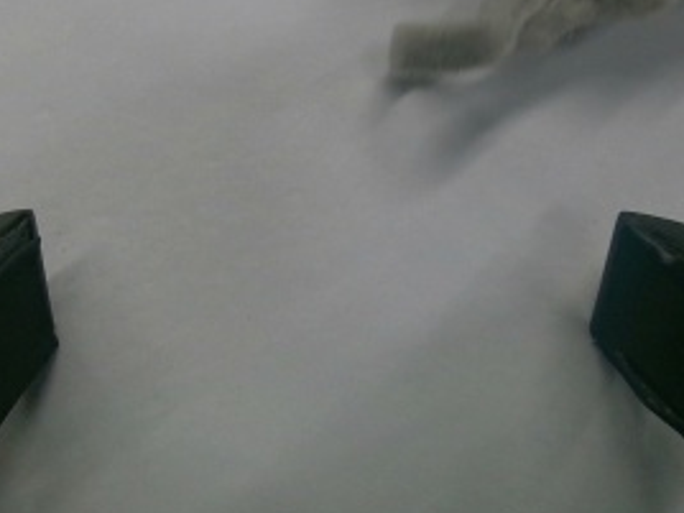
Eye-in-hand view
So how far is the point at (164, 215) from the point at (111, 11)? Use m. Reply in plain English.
The point at (164, 215) and the point at (111, 11) sit about 0.054 meters from each other.
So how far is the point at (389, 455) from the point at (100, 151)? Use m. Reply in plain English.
The point at (389, 455) and the point at (100, 151) sit about 0.078 meters from each other.
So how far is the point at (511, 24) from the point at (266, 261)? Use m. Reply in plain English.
The point at (511, 24) and the point at (266, 261) sit about 0.065 meters from each other.
